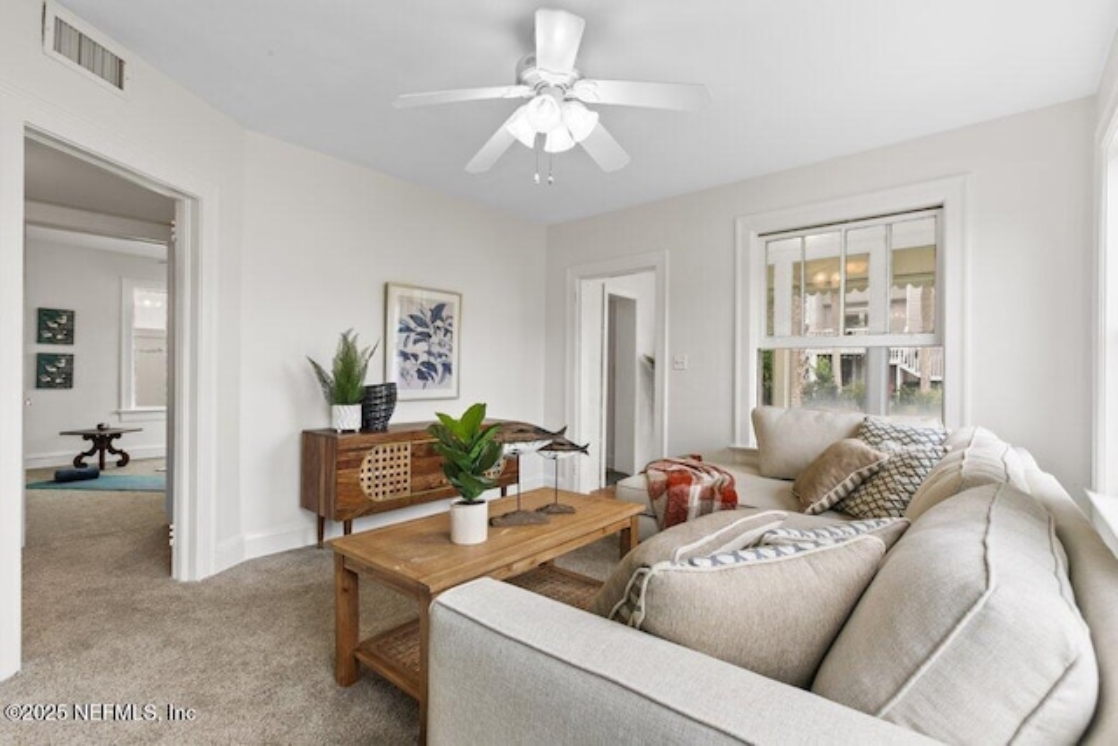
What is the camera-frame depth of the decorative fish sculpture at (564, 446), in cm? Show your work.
Opposite edges: (540, 449), (588, 451)
Physical size across the line of sight ~ 20.5 cm
Size in pixels = sqrt((588 - 540)**2 + (451 - 449)**2) = 48 px
Focal length ~ 540 px
Distance = focal length * physical size / size in pixels = 540 * 20.5 / 48 = 230.6 cm
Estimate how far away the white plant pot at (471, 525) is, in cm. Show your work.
Opposite edges: (468, 501), (468, 546)
Physical size across the line of sight ~ 15.1 cm
Size in pixels = 546 - 501 = 45 px
Distance = focal length * physical size / size in pixels = 540 * 15.1 / 45 = 181.2 cm
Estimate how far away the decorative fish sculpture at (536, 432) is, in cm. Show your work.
Opposite edges: (498, 432), (565, 432)
Physical size across the line of sight ~ 29.5 cm
Size in pixels = 565 - 498 = 67 px
Distance = focal length * physical size / size in pixels = 540 * 29.5 / 67 = 237.8 cm
